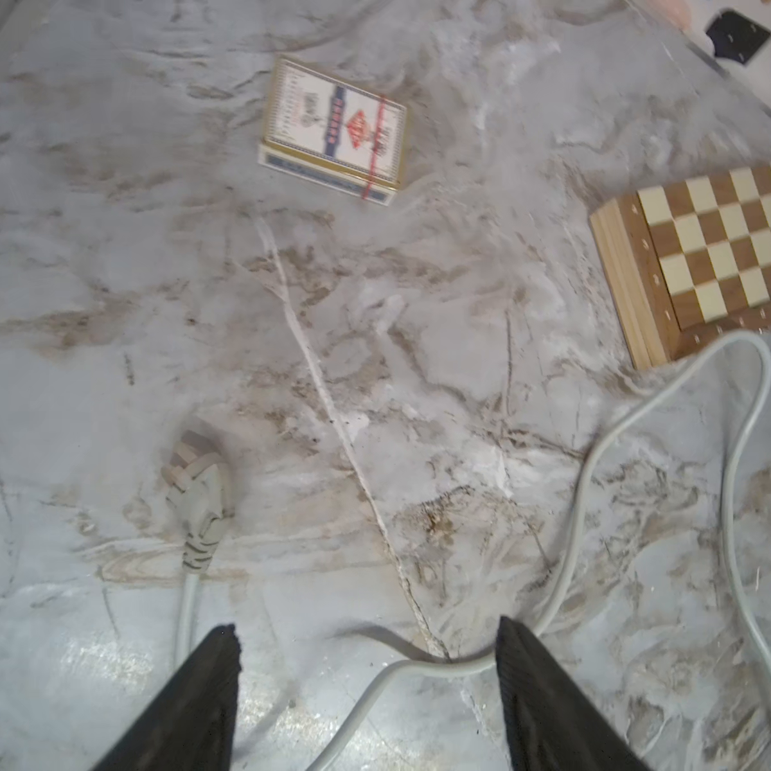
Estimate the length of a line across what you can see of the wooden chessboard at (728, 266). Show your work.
Actual size ≈ 12.1 cm
Endpoints: (700, 176), (748, 328)
Size in pixels = √((748 − 700)² + (328 − 176)²) = 159 px
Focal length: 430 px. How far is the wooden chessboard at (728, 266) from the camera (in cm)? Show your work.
Depth = focal length × actual size / size in pixels = 430 × 12.1 / 159 = 32.7 cm
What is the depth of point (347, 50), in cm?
30.3
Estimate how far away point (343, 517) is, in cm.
26.9
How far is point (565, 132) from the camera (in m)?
0.353
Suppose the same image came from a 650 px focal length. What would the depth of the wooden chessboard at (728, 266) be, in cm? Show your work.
Depth = focal length × actual size / size in pixels = 650 × 12.1 / 159 = 49.5 cm
